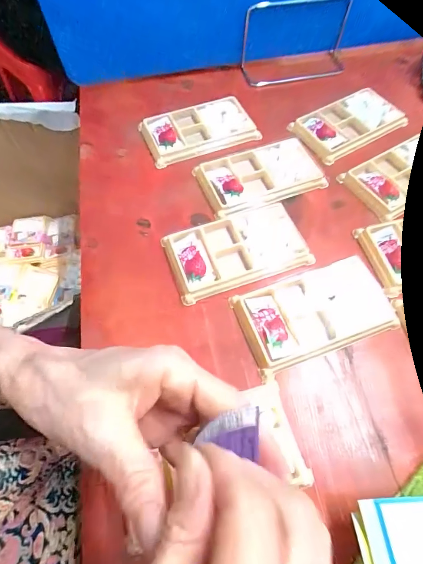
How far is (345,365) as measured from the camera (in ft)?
0.936

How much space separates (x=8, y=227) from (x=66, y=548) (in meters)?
0.695

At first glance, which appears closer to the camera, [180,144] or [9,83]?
[180,144]

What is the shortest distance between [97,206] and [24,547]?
29.8cm

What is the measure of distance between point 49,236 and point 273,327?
0.610 meters

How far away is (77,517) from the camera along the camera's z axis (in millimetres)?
256

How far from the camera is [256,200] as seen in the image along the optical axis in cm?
35.8

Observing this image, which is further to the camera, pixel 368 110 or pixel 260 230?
pixel 368 110

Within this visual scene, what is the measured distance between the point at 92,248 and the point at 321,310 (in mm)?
235

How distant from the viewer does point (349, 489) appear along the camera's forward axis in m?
0.245

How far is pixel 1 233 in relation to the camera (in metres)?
0.742

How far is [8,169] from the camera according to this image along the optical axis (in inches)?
25.64

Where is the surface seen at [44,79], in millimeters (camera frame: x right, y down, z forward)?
(-500, -608, 980)

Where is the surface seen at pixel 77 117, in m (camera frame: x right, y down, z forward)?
(-0.221, -0.270, 0.539)

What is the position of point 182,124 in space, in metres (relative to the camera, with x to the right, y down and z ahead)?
(-0.037, -0.201, 0.419)

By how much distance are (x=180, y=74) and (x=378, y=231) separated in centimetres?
35.8

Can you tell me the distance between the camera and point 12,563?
217 mm

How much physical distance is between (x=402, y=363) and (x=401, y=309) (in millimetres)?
51

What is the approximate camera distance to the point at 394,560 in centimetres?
19.3

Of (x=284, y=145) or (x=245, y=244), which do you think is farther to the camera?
(x=284, y=145)

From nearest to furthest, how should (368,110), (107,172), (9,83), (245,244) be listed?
(245,244) < (107,172) < (368,110) < (9,83)

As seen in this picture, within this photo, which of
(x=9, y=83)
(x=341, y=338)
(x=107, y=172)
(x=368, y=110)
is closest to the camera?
(x=341, y=338)

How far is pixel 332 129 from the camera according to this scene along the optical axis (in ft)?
1.364
